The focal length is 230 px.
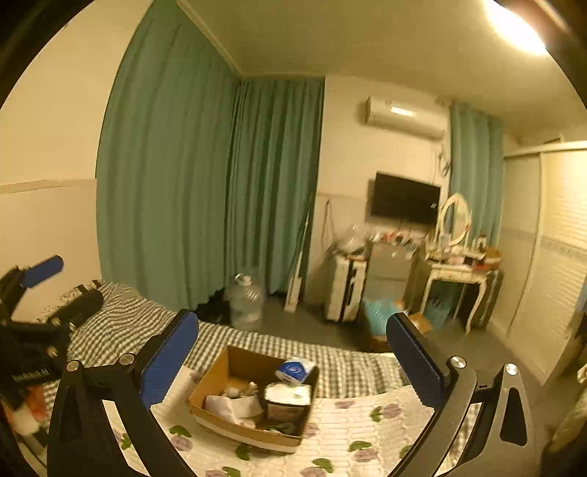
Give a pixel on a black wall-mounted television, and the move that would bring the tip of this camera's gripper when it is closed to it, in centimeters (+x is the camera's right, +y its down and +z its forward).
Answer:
(404, 200), offset (113.4, -49.7, 194.0)

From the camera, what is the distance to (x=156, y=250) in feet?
4.38

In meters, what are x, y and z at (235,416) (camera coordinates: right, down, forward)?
(-0.114, 0.342, 0.347)

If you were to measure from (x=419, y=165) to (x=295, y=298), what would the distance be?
197.1cm

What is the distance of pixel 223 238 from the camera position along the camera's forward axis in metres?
2.37

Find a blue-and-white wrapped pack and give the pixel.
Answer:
(294, 370)

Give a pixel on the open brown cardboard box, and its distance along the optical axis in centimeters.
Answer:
(213,374), 41.6 centimeters

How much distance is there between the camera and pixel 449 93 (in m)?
1.61

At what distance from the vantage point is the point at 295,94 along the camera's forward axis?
6.832 feet

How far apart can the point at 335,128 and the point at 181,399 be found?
2426mm

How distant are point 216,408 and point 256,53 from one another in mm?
2547

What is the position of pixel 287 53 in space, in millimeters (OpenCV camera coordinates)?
(-48, -1846, 1578)

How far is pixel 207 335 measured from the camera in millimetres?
643

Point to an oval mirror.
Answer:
(456, 220)

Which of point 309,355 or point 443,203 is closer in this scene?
point 309,355

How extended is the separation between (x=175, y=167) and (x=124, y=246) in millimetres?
712

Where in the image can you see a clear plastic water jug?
(245,301)

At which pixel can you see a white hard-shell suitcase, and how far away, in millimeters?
(345, 290), 1962 millimeters

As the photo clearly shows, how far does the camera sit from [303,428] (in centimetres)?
32.1

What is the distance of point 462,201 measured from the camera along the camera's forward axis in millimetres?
1927

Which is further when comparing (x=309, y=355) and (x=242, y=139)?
(x=242, y=139)

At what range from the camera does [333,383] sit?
52.3 centimetres

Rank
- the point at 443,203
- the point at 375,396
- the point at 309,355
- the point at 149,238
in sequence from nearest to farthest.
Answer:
1. the point at 375,396
2. the point at 309,355
3. the point at 149,238
4. the point at 443,203
